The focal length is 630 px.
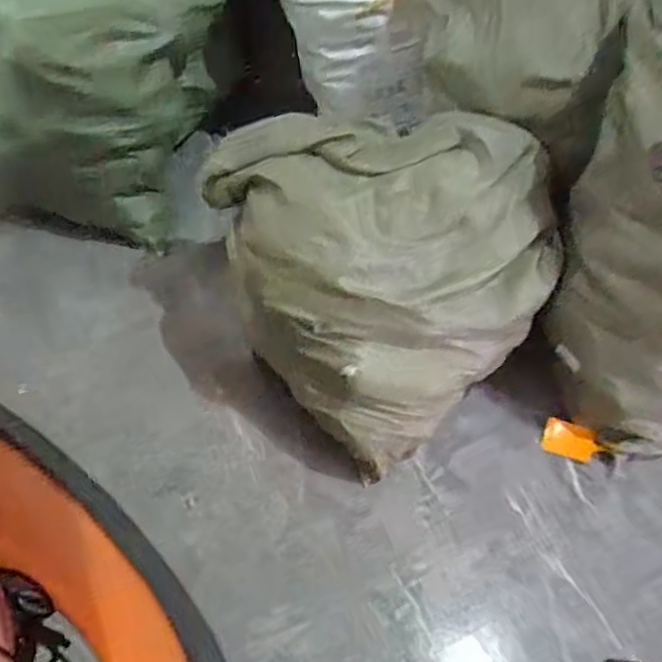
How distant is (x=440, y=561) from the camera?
1.158m

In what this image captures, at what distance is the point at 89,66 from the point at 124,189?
0.914 ft

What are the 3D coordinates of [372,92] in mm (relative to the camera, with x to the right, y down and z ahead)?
(98, -561, 1483)

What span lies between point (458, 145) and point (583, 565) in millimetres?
810

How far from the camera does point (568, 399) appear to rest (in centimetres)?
132.9

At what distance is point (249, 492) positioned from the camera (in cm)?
119.4

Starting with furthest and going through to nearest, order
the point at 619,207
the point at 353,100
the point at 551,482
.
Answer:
the point at 353,100
the point at 551,482
the point at 619,207

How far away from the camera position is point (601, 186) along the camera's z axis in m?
1.145

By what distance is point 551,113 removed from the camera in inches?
46.40

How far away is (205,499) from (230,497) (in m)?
0.046

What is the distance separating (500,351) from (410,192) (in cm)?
33.7

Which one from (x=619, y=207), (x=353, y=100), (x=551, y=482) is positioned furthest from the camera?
(x=353, y=100)

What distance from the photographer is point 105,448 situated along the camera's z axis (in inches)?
48.99

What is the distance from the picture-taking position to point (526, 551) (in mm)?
1174

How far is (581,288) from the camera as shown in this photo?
1148mm

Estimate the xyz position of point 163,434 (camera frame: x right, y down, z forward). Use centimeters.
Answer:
(-33.2, 20.5, 124.4)

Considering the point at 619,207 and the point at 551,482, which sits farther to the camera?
the point at 551,482

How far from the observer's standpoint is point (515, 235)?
44.25 inches

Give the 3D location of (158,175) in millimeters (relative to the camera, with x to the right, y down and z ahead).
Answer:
(-402, -362, 1464)

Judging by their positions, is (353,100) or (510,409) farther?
(353,100)

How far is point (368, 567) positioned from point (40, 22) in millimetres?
1199

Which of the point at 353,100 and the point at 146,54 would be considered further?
the point at 353,100

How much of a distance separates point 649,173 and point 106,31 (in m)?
1.028
